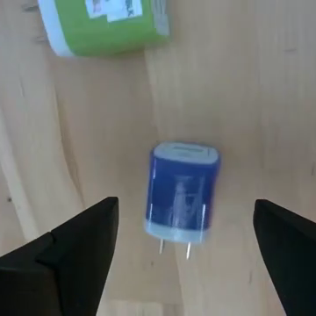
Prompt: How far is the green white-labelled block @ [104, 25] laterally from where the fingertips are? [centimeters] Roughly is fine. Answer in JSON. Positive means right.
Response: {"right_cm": -3}

